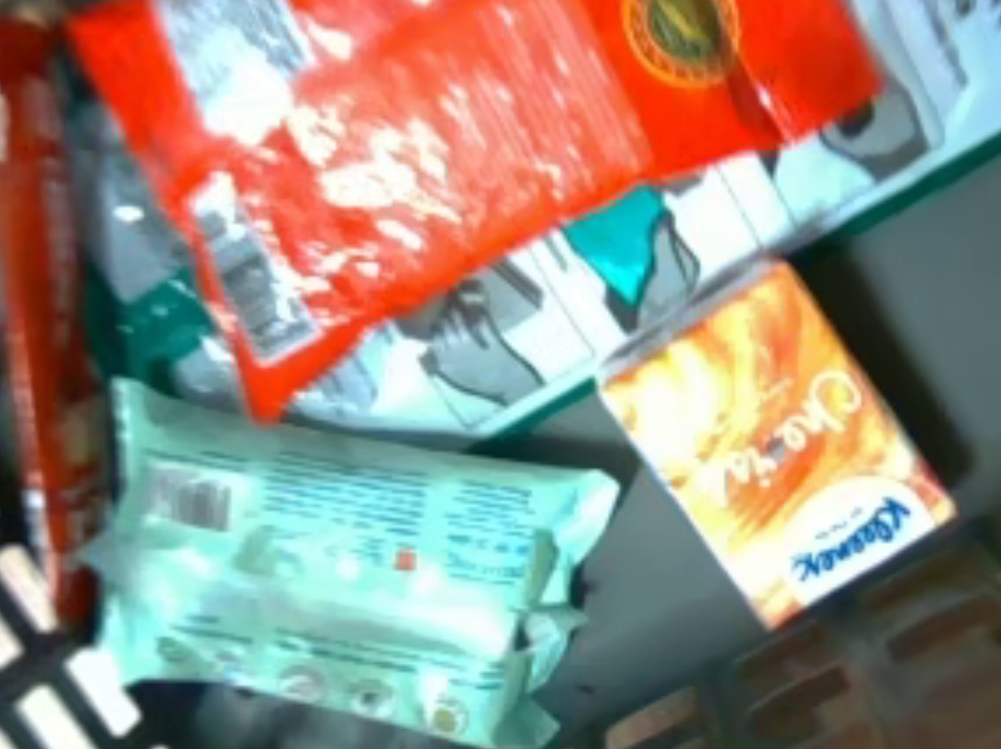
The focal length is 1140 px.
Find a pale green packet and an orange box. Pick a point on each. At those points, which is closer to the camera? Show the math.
Pale green packet: at (334, 568), depth ≈ 28.8 cm
Orange box: at (761, 425), depth ≈ 25.8 cm
Depths: 25.8 < 28.8
Closer to the camera: orange box
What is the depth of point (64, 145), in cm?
29.1
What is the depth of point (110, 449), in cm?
31.0
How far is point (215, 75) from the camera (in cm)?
26.2
